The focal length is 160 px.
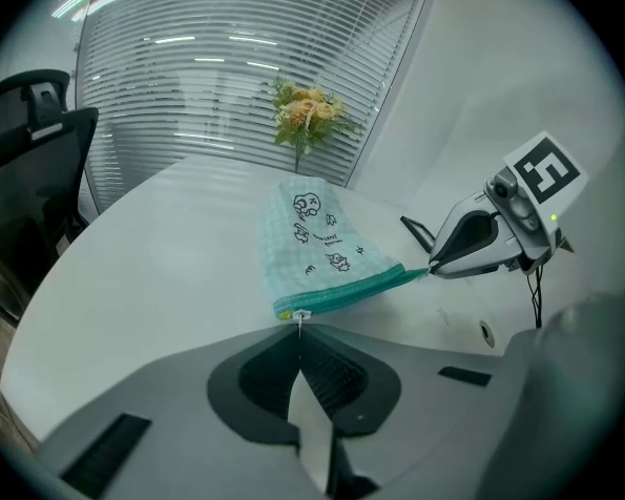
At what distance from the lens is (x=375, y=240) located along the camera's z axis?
328mm

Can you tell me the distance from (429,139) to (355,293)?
0.66m

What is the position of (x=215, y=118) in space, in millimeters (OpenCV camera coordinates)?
(-280, -390, 335)

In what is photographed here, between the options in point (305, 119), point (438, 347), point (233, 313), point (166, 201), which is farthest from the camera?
point (305, 119)

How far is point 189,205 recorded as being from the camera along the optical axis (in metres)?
0.22

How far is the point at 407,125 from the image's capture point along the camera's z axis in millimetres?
404

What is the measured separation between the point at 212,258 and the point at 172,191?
0.20m

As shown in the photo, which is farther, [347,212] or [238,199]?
[347,212]

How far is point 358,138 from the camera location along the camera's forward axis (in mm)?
456

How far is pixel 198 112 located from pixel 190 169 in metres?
0.21

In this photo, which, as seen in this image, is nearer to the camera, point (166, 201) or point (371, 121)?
point (166, 201)

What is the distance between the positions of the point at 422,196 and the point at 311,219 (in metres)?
0.62

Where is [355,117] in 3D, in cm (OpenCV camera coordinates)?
(14.3, -42.2, 40.8)

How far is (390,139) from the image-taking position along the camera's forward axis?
439 millimetres

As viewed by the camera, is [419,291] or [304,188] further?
[419,291]

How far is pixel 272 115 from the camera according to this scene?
1.196 feet

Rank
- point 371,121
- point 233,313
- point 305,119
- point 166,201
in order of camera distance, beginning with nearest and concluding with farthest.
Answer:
1. point 233,313
2. point 166,201
3. point 305,119
4. point 371,121

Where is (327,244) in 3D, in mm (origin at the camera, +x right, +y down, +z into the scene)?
(18, -7, 194)

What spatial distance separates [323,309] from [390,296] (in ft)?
0.44

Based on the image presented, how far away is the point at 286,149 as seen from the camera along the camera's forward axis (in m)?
0.45

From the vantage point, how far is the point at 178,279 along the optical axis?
0.13 metres

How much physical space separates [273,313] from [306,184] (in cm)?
17.0

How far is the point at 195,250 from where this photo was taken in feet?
0.54
